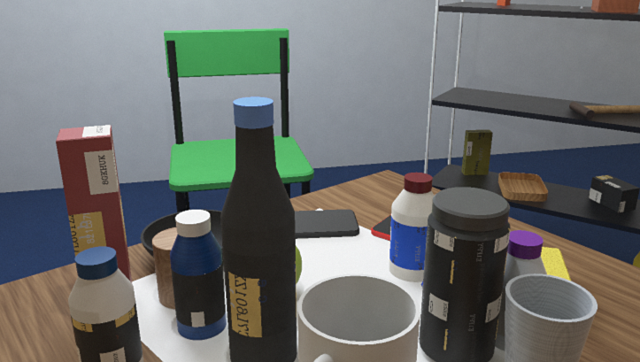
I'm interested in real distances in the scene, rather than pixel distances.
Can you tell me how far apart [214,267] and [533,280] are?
27.3 cm

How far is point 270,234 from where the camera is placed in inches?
17.00

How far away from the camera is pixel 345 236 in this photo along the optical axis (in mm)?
717

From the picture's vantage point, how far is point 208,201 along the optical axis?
266.2 cm

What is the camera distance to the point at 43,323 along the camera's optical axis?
21.60 inches

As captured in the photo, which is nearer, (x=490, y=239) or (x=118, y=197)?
(x=490, y=239)

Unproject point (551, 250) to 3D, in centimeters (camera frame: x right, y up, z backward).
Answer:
(25.7, -7.7, -61.7)

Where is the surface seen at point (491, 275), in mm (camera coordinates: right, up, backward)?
(138, -76, -447)

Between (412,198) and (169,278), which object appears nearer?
(169,278)

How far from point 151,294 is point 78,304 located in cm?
16.3

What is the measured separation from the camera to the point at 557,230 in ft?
7.780

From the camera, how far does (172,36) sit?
6.093ft

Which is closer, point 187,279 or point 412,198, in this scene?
point 187,279

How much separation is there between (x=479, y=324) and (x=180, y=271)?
0.261 m

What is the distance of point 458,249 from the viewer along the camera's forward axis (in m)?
0.438

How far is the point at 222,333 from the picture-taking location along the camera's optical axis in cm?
53.3

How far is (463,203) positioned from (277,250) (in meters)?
0.154
